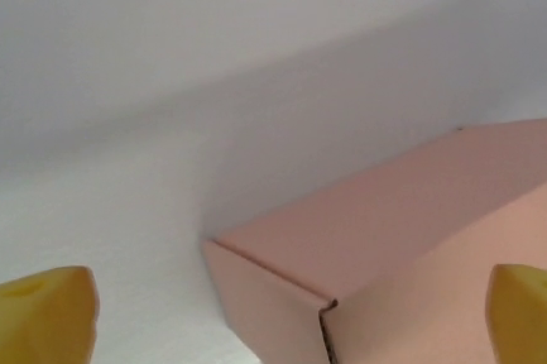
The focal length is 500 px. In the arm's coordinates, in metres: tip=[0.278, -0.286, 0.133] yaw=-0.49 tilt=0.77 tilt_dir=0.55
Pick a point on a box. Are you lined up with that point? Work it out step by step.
Box: pixel (354, 288)
Spot straight below the gripper: (157, 244)
Error right in the picture ≈ 0.027 m
Error up in the picture ≈ -0.004 m
Picture right, in the arm's axes = (cos(yaw), sin(yaw)) = (cos(-0.49), sin(-0.49)) = (0.882, -0.471)
Picture up, in the arm's axes = (-sin(yaw), cos(yaw)) = (0.471, 0.882)
Move = error right · picture right + error up · picture up = 0.027 · (0.882, -0.471) + (-0.004) · (0.471, 0.882) = (0.022, -0.016) m
Goal = tip + move = (0.278, -0.286) + (0.022, -0.016) = (0.300, -0.302) m
Length of the move = √(0.022² + (-0.016)²) = 0.027 m
Lined up (within 0.02 m)? 0.027 ≥ 0.02, so no
